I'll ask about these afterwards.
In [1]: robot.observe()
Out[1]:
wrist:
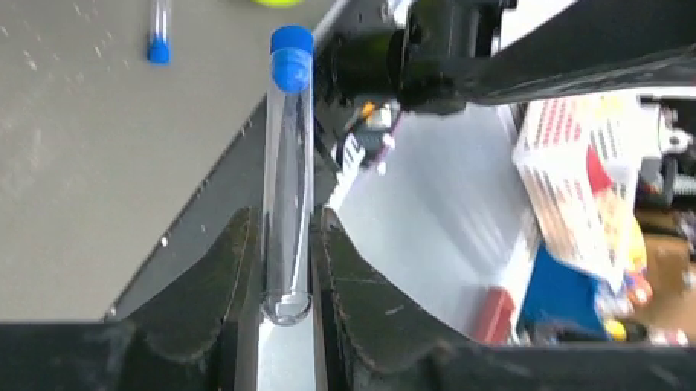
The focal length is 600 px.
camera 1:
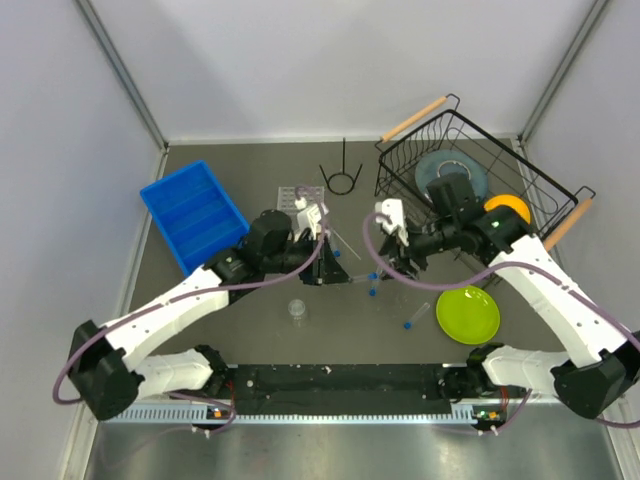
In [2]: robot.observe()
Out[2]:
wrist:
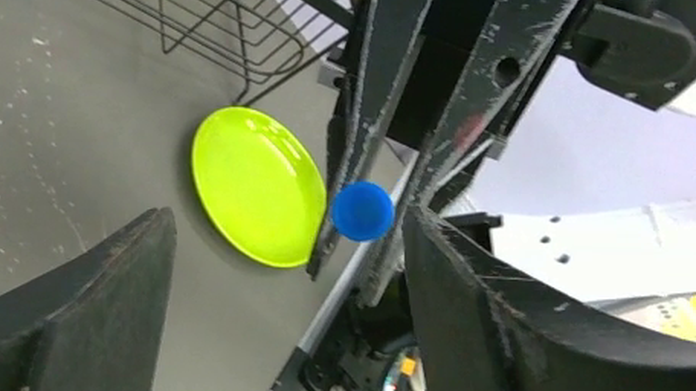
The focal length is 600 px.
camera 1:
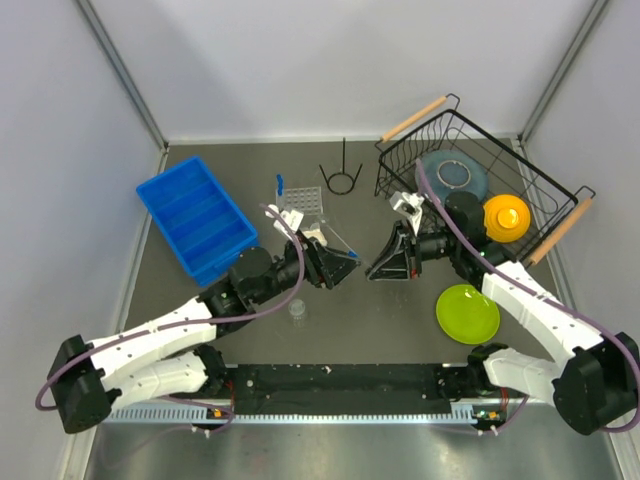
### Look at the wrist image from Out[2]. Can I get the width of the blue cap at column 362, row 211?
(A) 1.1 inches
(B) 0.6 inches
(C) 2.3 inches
(B)

